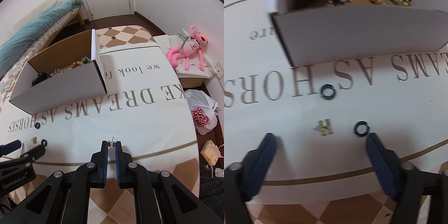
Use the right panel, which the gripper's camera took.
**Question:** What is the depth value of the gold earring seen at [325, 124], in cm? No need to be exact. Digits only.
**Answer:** 13

